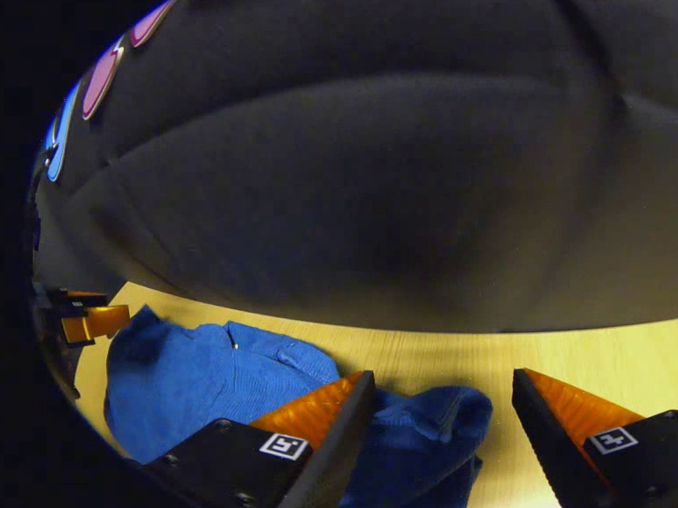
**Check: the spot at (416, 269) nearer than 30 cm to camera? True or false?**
True

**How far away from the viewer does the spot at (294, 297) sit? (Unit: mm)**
Around 278 mm

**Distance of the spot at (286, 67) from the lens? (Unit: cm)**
Around 11.6 cm

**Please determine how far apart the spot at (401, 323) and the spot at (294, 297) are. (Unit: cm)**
Around 10.8 cm

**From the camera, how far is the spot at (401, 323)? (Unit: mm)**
Around 252 mm

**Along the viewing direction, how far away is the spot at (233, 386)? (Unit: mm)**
Around 238 mm

